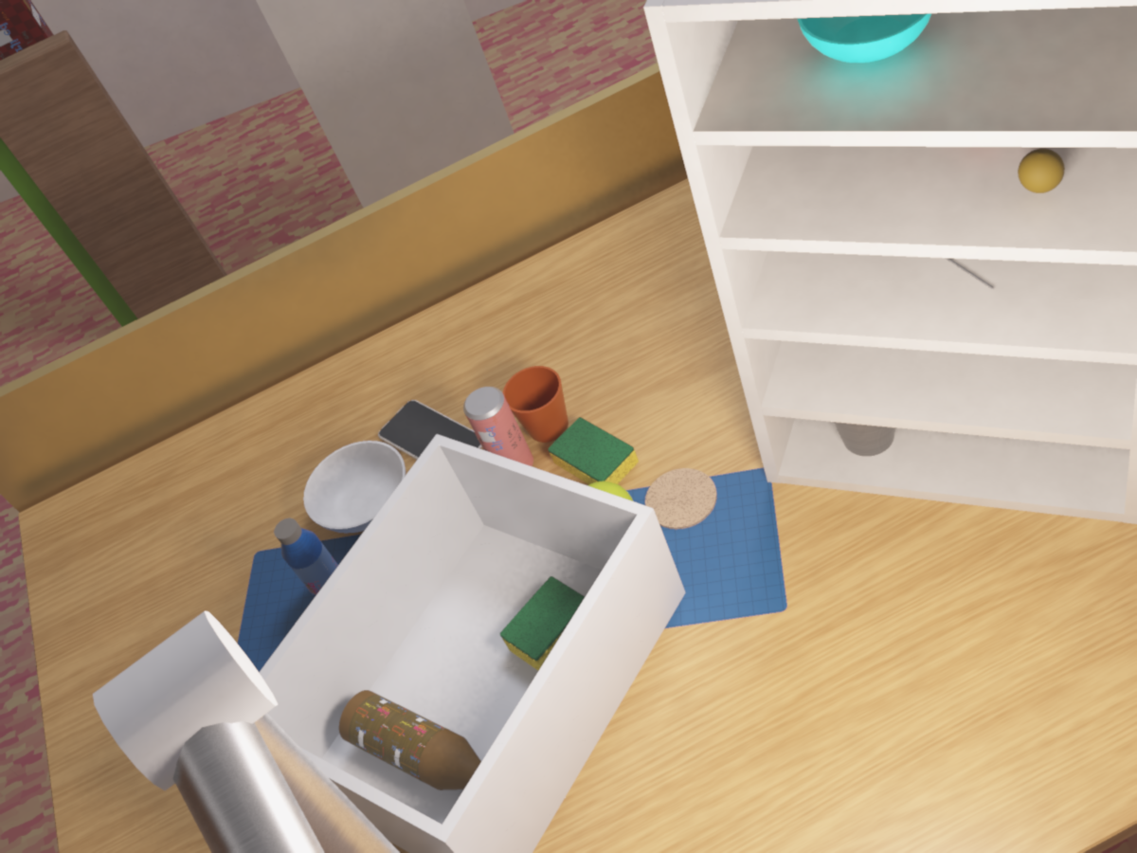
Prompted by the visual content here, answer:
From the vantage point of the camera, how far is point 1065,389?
4.412 ft

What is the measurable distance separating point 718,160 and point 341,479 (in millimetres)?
747

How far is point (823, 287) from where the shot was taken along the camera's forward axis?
134.9cm

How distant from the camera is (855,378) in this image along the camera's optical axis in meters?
1.429

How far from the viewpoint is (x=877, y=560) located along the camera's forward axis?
1446 mm

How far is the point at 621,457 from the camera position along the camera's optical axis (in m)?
1.600

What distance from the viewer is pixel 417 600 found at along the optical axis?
1551 mm

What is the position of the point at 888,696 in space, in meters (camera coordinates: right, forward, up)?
(0.334, 1.342, -0.281)

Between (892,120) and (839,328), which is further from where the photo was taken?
(839,328)

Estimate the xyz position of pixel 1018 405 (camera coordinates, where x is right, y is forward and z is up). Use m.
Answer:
(0.472, 1.348, 0.022)

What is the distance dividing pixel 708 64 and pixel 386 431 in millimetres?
785

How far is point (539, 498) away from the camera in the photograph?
4.816 ft

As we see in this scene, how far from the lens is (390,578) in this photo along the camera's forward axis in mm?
1496

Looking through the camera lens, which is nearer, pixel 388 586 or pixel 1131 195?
pixel 1131 195

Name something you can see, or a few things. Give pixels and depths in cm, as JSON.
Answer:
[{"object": "sponge", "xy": [541, 622], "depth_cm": 146.5}, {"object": "bowl", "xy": [353, 485], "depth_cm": 172.8}]

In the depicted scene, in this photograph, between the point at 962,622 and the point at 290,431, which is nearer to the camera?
the point at 962,622

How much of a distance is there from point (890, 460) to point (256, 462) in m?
0.874

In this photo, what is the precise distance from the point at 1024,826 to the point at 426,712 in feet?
2.136
